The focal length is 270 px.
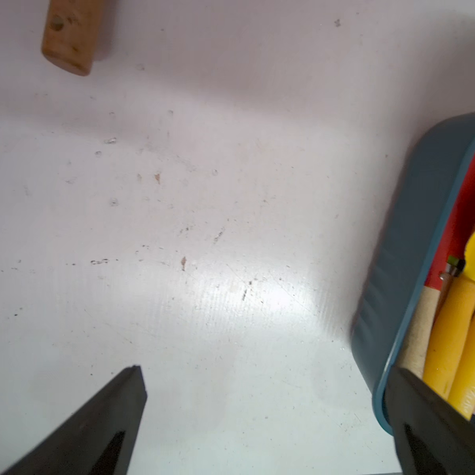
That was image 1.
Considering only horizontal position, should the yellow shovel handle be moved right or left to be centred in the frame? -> left
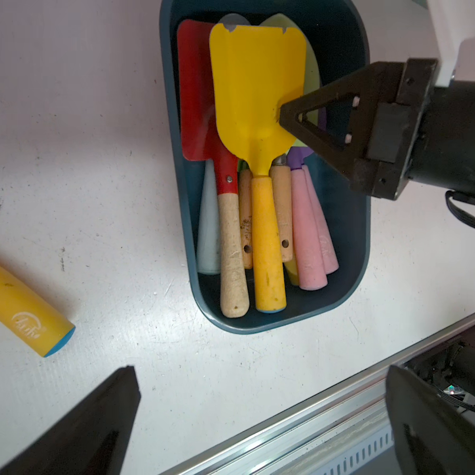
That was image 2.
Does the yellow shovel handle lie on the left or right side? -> left
